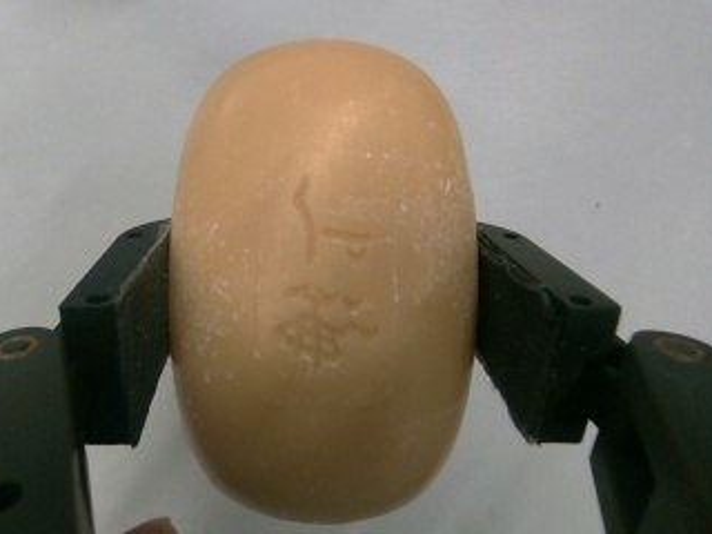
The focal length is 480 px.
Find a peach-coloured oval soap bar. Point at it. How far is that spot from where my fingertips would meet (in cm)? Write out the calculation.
Where the fingertips would meet: at (308, 246), depth: about 10.8 cm
Peach-coloured oval soap bar: at (323, 241), depth: about 7.3 cm
Ahead = object depth - fingertip depth = 7.3 - 10.8 = -3.5 cm
Right of the fingertips: about 0.1 cm
Down from the fingertips: about 0.1 cm
Straight-line distance = sqrt(ahead^2 + right^2 + down^2) = sqrt((-3.5)^2 + 0.1^2 + 0.1^2) = 3.5 cm
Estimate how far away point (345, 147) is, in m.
0.074
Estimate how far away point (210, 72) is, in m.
0.165
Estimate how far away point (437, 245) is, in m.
0.077
